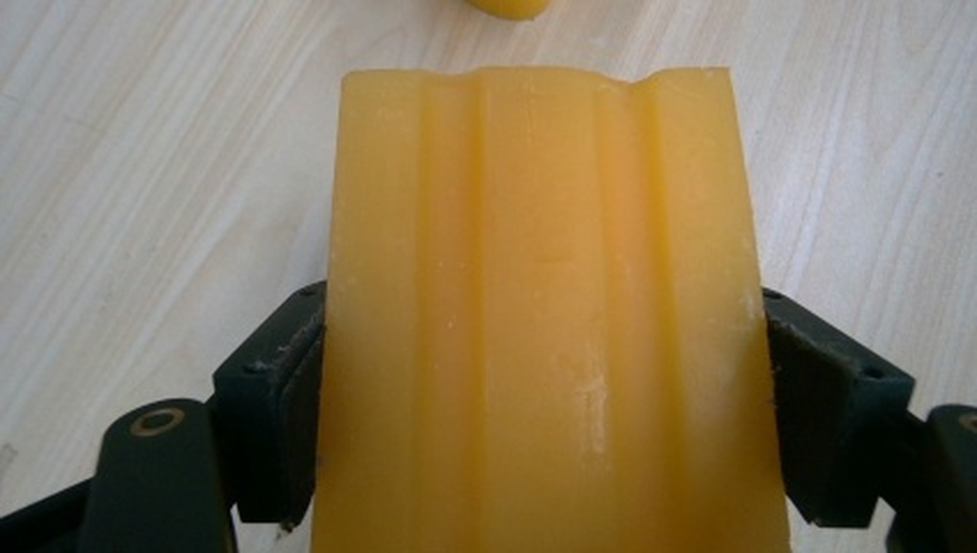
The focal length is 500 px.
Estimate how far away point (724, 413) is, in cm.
7.4
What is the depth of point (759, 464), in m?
0.072
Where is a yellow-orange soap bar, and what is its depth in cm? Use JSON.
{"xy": [547, 385], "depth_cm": 7.4}
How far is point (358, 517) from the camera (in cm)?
7.2
